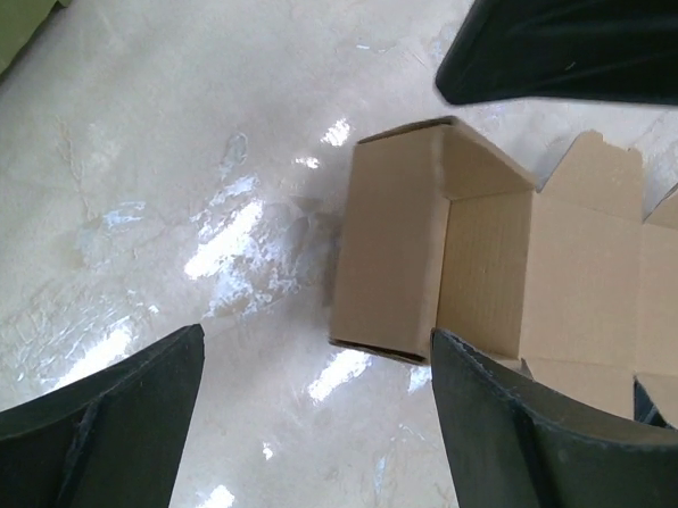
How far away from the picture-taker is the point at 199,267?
266 mm

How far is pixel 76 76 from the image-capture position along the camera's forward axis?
0.849ft

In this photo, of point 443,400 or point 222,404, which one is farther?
point 222,404

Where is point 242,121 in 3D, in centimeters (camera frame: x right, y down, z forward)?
(-6.1, -8.4, 28.1)

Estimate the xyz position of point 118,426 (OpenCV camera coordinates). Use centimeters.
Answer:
(-4.4, 3.5, 8.8)

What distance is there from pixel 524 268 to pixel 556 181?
6.2 centimetres

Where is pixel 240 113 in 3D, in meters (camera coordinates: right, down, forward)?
(-0.062, -0.089, 0.281)

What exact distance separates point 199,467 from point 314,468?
0.226 feet

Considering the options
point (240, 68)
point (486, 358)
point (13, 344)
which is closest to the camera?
point (486, 358)

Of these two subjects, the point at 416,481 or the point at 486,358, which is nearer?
the point at 486,358

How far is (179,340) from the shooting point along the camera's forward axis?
0.411ft

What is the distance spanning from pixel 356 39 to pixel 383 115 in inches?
2.19

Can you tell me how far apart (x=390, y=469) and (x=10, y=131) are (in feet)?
0.997

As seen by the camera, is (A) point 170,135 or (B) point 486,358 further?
(A) point 170,135

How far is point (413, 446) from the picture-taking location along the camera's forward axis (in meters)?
0.289

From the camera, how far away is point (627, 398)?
0.959 ft

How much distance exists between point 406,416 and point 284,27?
0.269 m

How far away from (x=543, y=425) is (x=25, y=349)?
26.6 centimetres

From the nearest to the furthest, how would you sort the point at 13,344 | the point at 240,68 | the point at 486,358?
the point at 486,358, the point at 13,344, the point at 240,68

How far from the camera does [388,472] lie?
28.3cm

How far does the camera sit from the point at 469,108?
32.3 cm

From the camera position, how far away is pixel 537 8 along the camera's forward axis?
105 millimetres

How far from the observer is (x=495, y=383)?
94 mm
